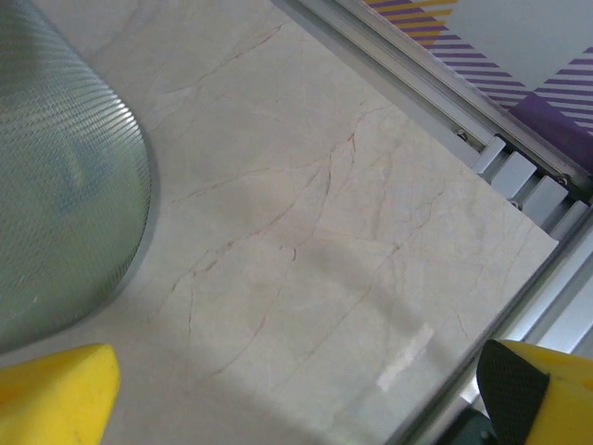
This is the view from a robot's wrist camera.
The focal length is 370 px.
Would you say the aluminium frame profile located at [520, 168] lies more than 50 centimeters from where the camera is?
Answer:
no
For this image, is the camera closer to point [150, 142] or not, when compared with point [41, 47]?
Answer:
no
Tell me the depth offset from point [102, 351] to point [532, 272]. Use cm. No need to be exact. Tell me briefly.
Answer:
17 centimeters behind.
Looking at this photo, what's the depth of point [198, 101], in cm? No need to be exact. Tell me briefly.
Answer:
Around 28 centimeters.
